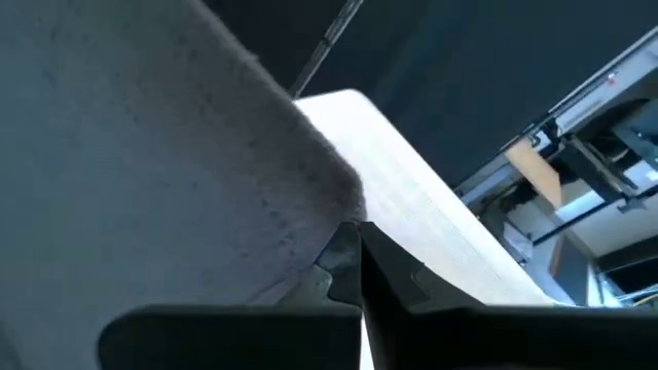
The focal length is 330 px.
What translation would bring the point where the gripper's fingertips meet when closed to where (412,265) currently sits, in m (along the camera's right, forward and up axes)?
(0.008, -0.035, 0.001)

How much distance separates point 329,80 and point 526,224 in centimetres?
244.1

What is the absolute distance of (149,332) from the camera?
1.34 inches

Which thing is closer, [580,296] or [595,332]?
[595,332]

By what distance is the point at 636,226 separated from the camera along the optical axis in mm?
3195

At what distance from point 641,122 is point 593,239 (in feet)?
4.95

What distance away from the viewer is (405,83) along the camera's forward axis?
1333mm

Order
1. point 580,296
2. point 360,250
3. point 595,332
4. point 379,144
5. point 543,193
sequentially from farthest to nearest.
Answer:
point 580,296 > point 543,193 > point 379,144 > point 360,250 > point 595,332

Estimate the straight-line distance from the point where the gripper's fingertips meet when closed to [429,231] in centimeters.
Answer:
34.6

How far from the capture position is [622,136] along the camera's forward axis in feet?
8.05

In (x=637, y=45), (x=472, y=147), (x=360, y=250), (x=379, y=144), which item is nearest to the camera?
(x=360, y=250)

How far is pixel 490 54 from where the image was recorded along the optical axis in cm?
116.9

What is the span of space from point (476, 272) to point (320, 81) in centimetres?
125.5

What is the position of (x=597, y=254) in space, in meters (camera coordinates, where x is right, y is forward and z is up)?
(2.814, 3.448, -0.711)

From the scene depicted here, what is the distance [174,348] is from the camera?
35 millimetres

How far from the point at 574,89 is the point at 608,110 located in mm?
1898

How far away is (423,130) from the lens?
136.8 centimetres

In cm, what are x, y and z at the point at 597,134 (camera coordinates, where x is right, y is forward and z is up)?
(208.0, 254.9, 40.3)

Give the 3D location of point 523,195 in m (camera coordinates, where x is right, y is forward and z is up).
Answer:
(1.583, 2.688, -0.077)

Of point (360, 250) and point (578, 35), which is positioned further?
point (578, 35)

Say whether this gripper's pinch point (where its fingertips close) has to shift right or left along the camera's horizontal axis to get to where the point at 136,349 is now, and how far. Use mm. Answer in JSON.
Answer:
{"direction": "left", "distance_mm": 31}

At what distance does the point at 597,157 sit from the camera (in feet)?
7.93

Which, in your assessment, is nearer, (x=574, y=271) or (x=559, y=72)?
(x=559, y=72)

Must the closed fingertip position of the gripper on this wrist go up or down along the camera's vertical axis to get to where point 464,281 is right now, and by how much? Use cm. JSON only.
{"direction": "down", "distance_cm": 10.1}

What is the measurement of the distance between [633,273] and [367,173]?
398.9 centimetres

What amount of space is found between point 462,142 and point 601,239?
3.16 m

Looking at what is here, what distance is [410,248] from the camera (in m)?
0.44
